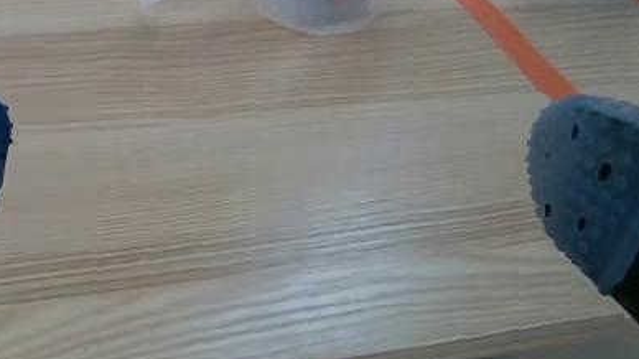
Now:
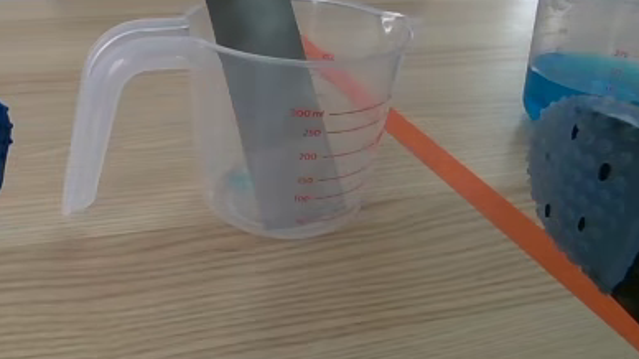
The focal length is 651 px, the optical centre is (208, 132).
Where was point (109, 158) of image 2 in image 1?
out of view
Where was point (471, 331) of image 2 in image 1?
[449, 108]
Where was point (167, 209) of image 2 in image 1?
[222, 8]
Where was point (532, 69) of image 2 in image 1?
out of view
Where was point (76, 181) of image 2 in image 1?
out of view
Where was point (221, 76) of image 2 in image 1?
out of view
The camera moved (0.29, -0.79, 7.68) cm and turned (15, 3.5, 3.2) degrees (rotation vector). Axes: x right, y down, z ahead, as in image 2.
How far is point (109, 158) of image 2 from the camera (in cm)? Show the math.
Match in image 1: out of view, so can't triangulate
Depth by eye ≈ 34.2 cm
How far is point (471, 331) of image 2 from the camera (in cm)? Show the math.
Match in image 1: (449, 108)
Lens distortion: small
With the camera's turn undone = (449, 108) rotated by (-15, -3.5, -3.2) degrees = (412, 267)
Shift in y = 267 − 331 = -64 px
Pixels from centre = 267 − 132 = 135 px
Depth = (focal length × move down − pixels from centre × move ahead) / shift = (651 × (-0.79) − 135 × 7.68) / (-64) = (-514.29 − 1036.8) / (-64) = -1551.09 / (-64) = 24.2 cm
